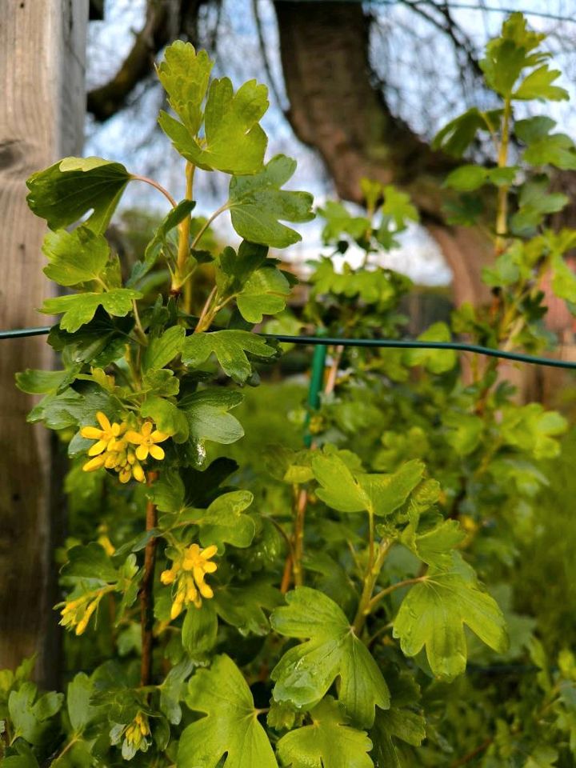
Width-wise, the yellow flower at <190, 577> comes in at 1.8 cm.
The overall length of the yellow flower cluster at <122, 447> works out to 2.7 cm.
The depth of the plant stem at <148, 595> is 31.2 cm.
To fit around the plant stem at <148, 595>, the fingers should spread 0.5 cm.
Based on the photo, the length of the yellow flower at <190, 577> is estimated at 2.8 cm.
